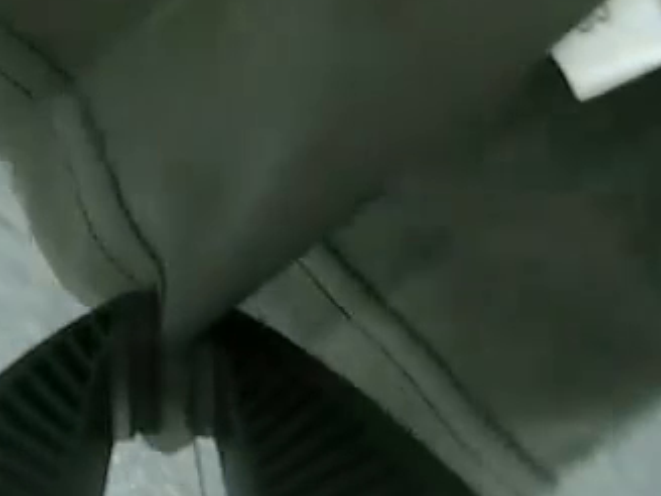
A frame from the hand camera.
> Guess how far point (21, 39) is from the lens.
155 mm.
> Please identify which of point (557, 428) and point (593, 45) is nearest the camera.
Point (593, 45).
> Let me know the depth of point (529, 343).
163 mm.
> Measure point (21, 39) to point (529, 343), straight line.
103 mm.
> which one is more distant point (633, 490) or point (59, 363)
Point (633, 490).
